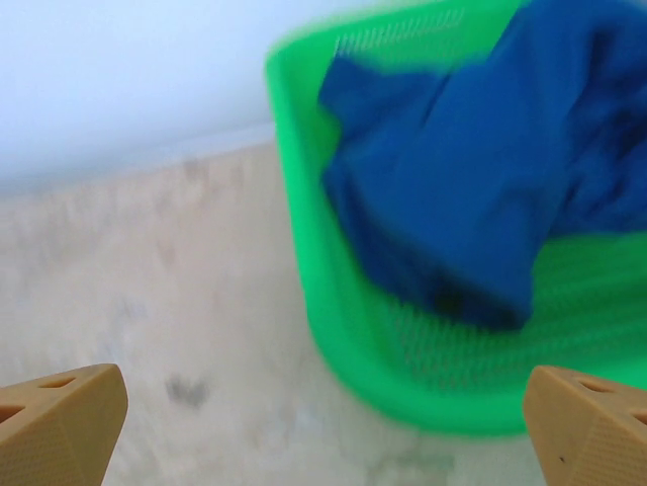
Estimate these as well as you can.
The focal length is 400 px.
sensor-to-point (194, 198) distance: 399 mm
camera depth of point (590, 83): 229 mm
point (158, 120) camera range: 507 mm
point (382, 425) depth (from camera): 231 mm
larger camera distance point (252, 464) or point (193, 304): Point (193, 304)
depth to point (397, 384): 151 mm
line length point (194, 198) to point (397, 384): 308 mm
